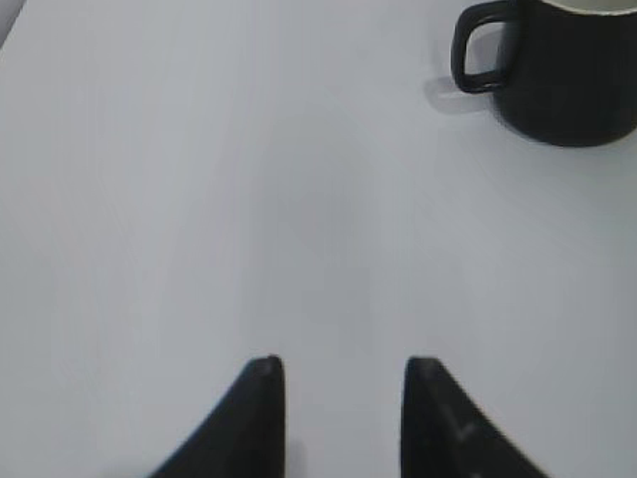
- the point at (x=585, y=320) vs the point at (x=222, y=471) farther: The point at (x=585, y=320)
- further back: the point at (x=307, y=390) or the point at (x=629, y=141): The point at (x=629, y=141)
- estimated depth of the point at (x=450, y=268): 35 cm
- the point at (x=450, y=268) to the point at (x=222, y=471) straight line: 28 cm
